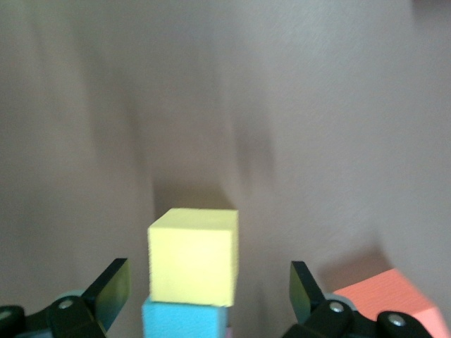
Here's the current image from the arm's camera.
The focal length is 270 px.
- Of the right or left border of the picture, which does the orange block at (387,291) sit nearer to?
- Right
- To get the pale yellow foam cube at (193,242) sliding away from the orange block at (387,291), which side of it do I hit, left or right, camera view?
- Right
